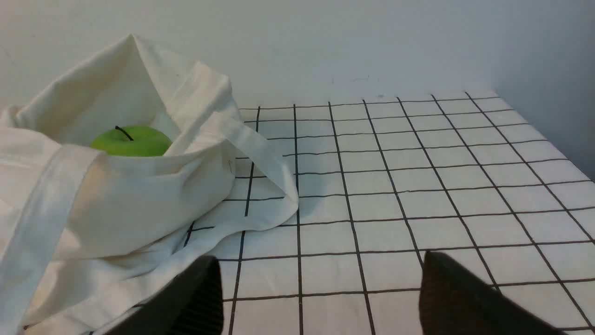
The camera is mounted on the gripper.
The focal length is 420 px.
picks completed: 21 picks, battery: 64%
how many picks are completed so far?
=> 21 picks are completed so far.
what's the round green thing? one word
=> Apple
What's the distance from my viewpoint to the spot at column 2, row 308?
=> 24.5 cm
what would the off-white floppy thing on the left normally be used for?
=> It's normally used for holding and carrying things.
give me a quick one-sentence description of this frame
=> A green apple-like fruit with a dark stem sits inside an open whitish bag on a white surface marked with a black grid, with two blurry dark gripper tips at the bottom edge.
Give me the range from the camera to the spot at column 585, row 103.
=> 61.8 cm
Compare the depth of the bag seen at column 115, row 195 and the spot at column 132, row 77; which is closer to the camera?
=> the bag seen at column 115, row 195
